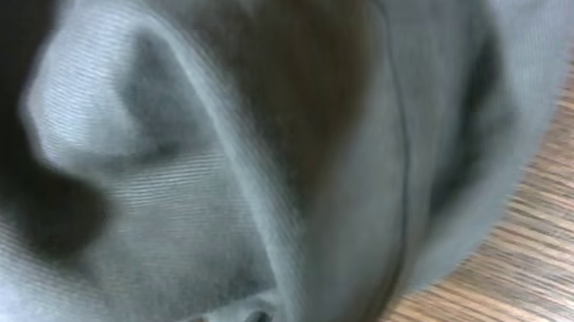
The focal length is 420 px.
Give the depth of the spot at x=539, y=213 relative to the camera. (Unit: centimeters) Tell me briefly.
Close to 8.8 cm.
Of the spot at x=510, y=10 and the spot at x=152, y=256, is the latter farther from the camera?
yep
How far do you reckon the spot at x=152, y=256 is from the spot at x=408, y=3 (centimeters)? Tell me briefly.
roughly 8.3 cm
